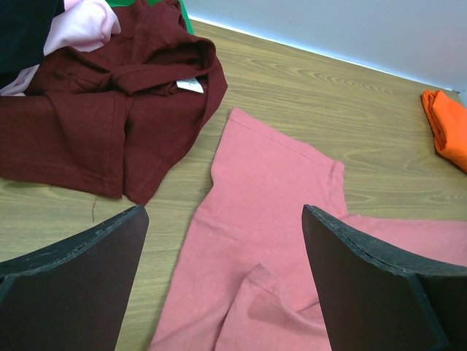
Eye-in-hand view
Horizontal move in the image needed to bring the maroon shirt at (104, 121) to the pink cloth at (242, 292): right.
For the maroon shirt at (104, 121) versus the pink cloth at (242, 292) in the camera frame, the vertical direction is up.
